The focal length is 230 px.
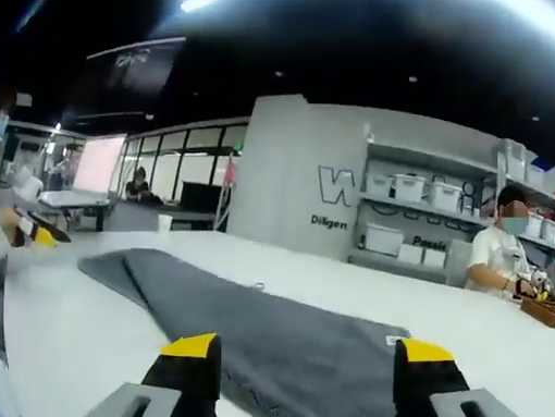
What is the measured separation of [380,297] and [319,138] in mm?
2671

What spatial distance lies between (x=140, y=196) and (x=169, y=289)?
2.820 m

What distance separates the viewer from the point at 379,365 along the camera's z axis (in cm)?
23.8

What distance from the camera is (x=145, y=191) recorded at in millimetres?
2778

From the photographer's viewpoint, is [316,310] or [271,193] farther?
[271,193]

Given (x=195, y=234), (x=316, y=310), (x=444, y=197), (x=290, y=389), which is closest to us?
(x=290, y=389)

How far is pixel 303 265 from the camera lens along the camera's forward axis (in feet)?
2.921

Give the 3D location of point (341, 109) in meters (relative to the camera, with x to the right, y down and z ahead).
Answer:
(0.837, -1.386, 2.882)

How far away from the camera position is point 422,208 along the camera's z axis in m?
1.781

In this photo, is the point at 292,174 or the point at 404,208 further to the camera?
the point at 292,174

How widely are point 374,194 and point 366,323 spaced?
2.017m

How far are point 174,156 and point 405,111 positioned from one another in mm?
4535

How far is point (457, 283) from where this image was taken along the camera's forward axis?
111.2 centimetres

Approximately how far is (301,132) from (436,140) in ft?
5.905

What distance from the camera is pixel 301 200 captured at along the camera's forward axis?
9.708ft

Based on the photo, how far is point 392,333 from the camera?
1.111 ft

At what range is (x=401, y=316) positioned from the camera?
44.3 centimetres

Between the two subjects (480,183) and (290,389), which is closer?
(290,389)

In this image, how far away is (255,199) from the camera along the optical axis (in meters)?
3.145

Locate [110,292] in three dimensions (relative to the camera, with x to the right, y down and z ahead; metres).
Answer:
(-0.312, 0.139, 0.319)

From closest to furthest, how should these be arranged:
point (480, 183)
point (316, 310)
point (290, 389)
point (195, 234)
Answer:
point (290, 389)
point (316, 310)
point (195, 234)
point (480, 183)

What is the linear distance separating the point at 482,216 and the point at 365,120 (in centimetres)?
195.7

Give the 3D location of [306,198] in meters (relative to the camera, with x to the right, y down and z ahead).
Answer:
(0.368, -0.127, 2.939)
